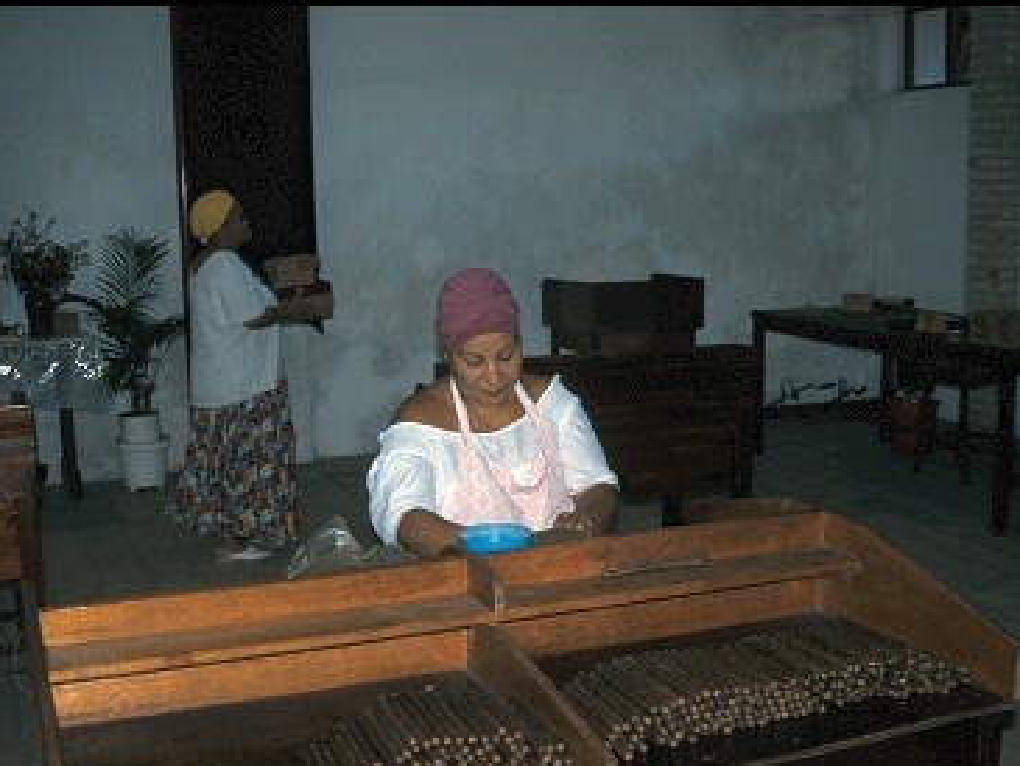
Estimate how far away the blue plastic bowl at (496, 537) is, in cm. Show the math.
Opposite edges: (459, 540), (534, 535)
Actual size ~ 18.4 cm
Size in the image = sqrt((534 - 459)**2 + (540 - 535)**2) = 75 px
Focal length ~ 1240 px
Depth = focal length * actual size / size in the image = 1240 * 18.4 / 75 = 304.2 cm
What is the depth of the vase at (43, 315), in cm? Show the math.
Opposite edges: (41, 292), (41, 337)
Actual size ~ 30.5 cm
Size in the image = 337 - 292 = 45 px
Depth = focal length * actual size / size in the image = 1240 * 30.5 / 45 = 840.4 cm
